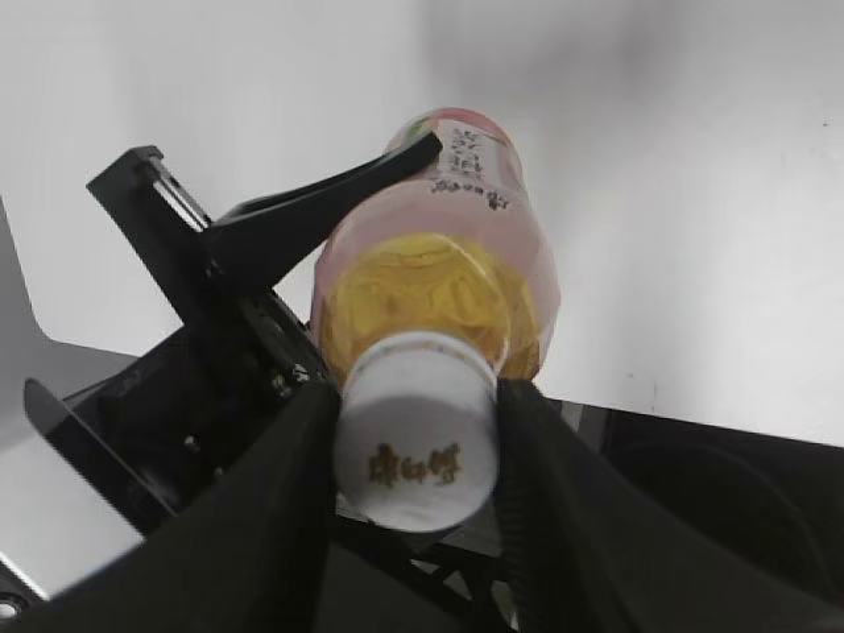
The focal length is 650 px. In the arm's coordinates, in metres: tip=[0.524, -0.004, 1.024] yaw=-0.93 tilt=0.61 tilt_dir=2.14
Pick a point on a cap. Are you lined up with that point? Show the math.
Cap: pixel (417, 442)
Where the gripper would land if lowered straight down: (418, 428)
Gap right in the image ≈ 0.008 m
Gap up in the image ≈ 0.008 m, after correcting for the viewing angle (in raw pixels, the point is below the landing spot)
Image right, in the arm's axes = (cos(yaw), sin(yaw)) = (cos(-0.93), sin(-0.93)) = (0.598, -0.802)
Image up, in the arm's axes = (-sin(yaw), cos(yaw)) = (0.802, 0.598)
Move = gap right × image right + gap up × image up = 0.008 × (0.598, -0.802) + 0.008 × (0.802, 0.598) = (0.011, -0.002) m
New position = tip + move = (0.524, -0.004) + (0.011, -0.002) = (0.535, -0.006) m
Length of the move = √(0.011² + (-0.002)²) = 0.011 m
Lined up (within 0.02 m)? 0.011 < 0.02, so yes
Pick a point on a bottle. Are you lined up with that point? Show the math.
Bottle: pixel (442, 285)
Where the gripper would land if lowered straight down: (418, 428)
Gap right in the image ≈ -0.007 m, after correcting for the viewing angle (in raw pixels, the point is right of the landing spot)
Gap up in the image ≈ 0.021 m
Image right, in the arm's axes = (cos(yaw), sin(yaw)) = (cos(-0.93), sin(-0.93)) = (0.598, -0.802)
Image up, in the arm's axes = (-sin(yaw), cos(yaw)) = (0.802, 0.598)
Move = gap right × image right + gap up × image up = -0.007 × (0.598, -0.802) + 0.021 × (0.802, 0.598) = (0.013, 0.018) m
New position = tip + move = (0.524, -0.004) + (0.013, 0.018) = (0.537, 0.014) m
Length of the move = √(0.013² + 0.018²) = 0.022 m
Lined up (within 0.02 m)? 0.022 ≥ 0.02, so no
